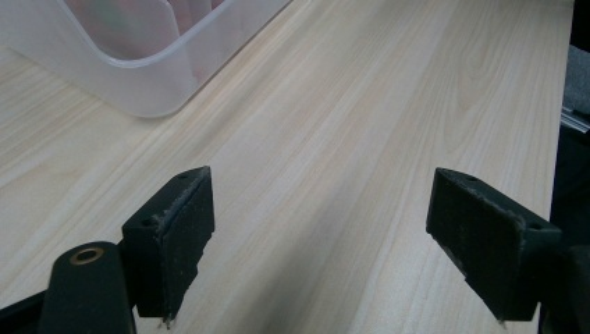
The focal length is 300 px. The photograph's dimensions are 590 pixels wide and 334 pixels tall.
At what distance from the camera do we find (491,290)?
64 mm

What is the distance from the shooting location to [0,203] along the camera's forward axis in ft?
0.478

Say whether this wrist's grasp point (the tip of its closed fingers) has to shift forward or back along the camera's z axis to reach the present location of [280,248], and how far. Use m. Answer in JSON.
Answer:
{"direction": "forward", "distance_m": 0.040}

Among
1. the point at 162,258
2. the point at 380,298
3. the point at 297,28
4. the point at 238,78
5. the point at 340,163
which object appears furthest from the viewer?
the point at 297,28

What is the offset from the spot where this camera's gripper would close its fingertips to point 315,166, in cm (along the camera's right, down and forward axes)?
(0.2, -0.8, 6.5)

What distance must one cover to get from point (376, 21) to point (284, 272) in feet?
0.713

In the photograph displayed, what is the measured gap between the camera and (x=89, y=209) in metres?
0.150

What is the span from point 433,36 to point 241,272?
0.241 meters

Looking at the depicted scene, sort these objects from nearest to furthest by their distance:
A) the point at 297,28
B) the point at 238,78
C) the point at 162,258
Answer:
the point at 162,258
the point at 238,78
the point at 297,28

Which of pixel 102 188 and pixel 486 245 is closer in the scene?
pixel 486 245

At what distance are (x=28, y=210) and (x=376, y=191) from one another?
0.590 feet

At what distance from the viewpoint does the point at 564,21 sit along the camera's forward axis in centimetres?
29.1

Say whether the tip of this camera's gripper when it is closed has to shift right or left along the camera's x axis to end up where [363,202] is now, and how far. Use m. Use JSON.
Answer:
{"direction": "right", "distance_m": 0.029}

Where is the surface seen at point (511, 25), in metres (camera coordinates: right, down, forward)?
(0.199, -0.131, 0.276)

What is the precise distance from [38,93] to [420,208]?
0.235 meters

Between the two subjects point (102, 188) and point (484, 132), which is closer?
point (102, 188)

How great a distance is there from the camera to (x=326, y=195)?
0.171 meters

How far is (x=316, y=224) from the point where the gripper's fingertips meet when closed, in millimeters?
54

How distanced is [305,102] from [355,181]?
0.064 m

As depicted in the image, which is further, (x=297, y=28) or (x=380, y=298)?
(x=297, y=28)

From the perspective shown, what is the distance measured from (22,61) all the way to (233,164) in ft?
0.491

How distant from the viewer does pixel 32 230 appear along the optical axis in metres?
0.142

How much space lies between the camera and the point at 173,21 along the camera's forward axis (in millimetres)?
141

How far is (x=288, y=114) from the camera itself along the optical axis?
194mm

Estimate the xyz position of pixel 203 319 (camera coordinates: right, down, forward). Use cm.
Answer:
(-4.1, 6.8, 13.4)

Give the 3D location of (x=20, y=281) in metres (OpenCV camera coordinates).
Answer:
(-0.120, 0.050, 0.131)

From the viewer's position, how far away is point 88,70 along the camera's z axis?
147mm
